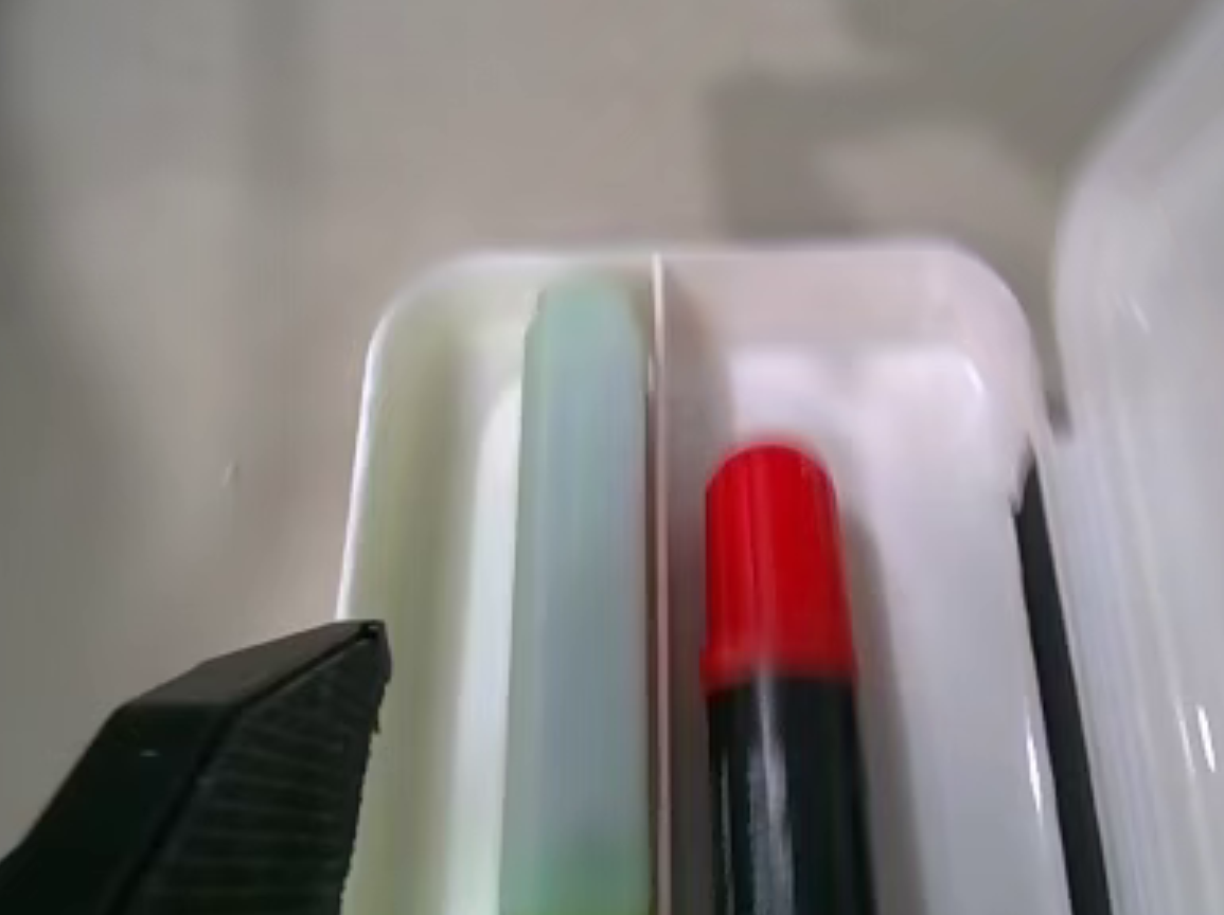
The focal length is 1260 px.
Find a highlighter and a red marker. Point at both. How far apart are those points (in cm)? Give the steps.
Highlighter: pixel (577, 894), depth ≈ 14.8 cm
Red marker: pixel (777, 830), depth ≈ 15.0 cm
Gap across the image ≈ 2.5 cm
Depth gap = 15.0 - 14.8 = 0.2 cm
Straight-line distance = sqrt(gap across the image^2 + depth gap^2) = sqrt(2.5^2 + 0.2^2) = 2.5 cm
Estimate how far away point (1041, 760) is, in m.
0.17
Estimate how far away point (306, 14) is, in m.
0.24
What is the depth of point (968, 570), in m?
0.18
